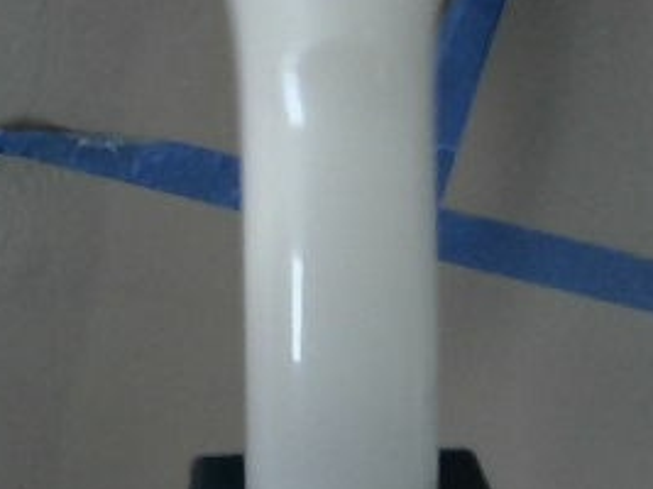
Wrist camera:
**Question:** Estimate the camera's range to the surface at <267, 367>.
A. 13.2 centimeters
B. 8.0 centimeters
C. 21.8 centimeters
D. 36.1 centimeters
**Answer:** A.

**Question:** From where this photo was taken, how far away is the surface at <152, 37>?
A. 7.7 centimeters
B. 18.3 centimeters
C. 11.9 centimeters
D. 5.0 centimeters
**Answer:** B.

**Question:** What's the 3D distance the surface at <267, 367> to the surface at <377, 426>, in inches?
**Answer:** 0.5 inches.

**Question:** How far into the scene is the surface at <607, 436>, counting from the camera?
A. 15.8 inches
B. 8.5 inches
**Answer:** B.

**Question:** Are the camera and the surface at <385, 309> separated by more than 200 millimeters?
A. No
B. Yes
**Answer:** A.

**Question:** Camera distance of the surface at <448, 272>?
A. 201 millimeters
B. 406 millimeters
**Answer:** A.

